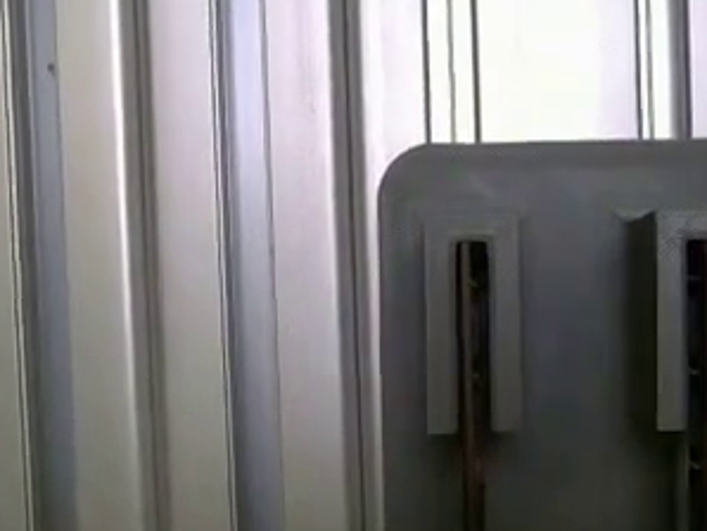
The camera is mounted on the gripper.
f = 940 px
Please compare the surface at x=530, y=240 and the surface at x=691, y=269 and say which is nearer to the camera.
Looks like the surface at x=691, y=269.

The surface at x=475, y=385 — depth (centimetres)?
Around 14.7cm.

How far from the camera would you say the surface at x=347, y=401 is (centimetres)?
Around 17.5cm.

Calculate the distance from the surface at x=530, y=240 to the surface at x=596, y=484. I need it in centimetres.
approx 4.5cm

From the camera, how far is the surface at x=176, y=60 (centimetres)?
Approximately 18.2cm.

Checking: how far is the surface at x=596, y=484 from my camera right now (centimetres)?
Roughly 16.2cm.

